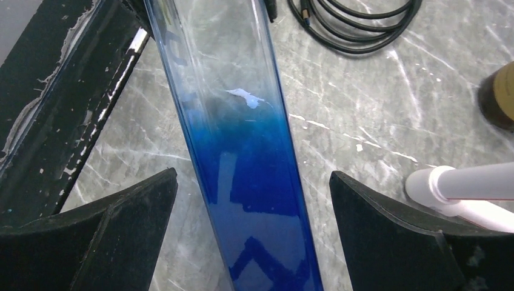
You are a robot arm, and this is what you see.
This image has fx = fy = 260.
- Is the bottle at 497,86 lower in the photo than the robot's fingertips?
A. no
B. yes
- A
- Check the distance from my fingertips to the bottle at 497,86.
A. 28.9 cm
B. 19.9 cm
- A
